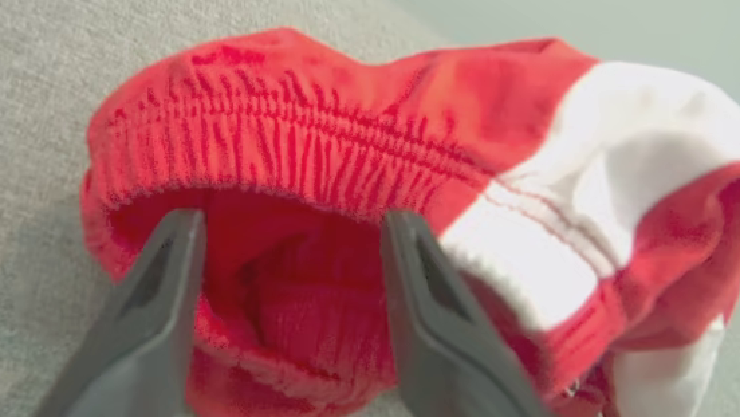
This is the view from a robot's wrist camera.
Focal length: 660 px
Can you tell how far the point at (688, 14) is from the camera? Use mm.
around 796 mm

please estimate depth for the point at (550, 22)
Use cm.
around 78.7 cm

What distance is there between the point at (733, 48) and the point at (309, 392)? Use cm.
around 85.2 cm

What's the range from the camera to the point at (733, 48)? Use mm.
around 835 mm

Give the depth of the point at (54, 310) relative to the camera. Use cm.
around 12.9 cm

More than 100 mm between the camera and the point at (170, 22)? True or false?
true

